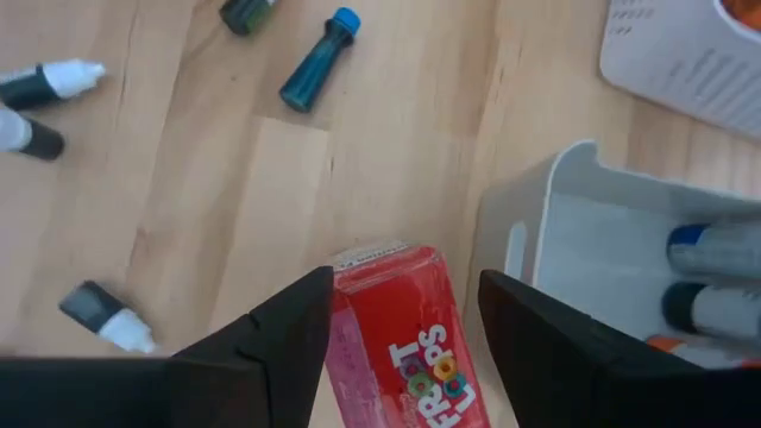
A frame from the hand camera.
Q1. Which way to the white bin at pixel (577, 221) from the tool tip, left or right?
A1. Right

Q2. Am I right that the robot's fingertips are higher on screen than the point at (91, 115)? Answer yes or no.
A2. No

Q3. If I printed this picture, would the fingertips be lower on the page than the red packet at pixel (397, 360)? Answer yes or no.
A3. No

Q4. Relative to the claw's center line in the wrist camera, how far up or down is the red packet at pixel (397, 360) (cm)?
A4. Down by 2.2 cm

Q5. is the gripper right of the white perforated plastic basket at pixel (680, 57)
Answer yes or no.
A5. No

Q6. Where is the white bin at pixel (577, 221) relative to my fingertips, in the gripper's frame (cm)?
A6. Right by 12.2 cm; down by 3.8 cm; forward by 14.3 cm

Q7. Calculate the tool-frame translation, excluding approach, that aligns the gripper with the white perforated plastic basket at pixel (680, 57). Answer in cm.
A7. Right by 16.5 cm; up by 6.4 cm

